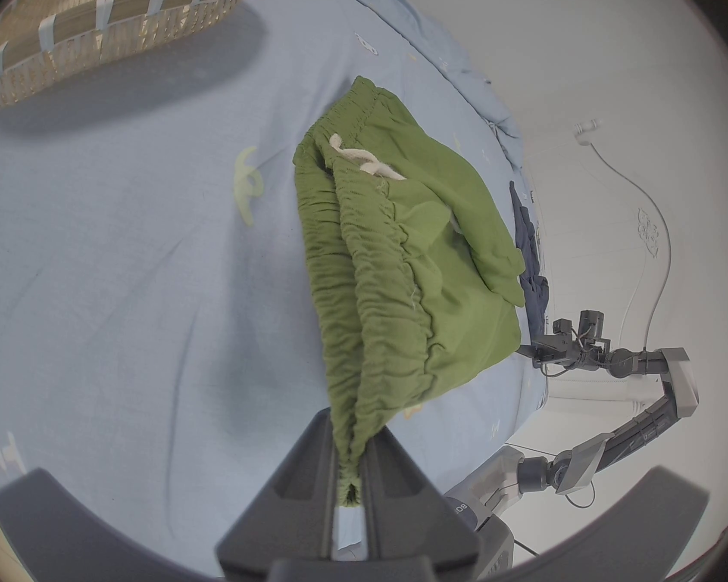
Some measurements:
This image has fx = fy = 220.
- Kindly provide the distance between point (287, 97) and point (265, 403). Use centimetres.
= 22.9
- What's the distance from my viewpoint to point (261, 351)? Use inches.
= 4.7
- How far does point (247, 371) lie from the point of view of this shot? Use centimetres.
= 11.1
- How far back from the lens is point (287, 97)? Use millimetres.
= 143
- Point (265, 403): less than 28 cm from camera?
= Yes.
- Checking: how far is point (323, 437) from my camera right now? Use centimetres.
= 7.0
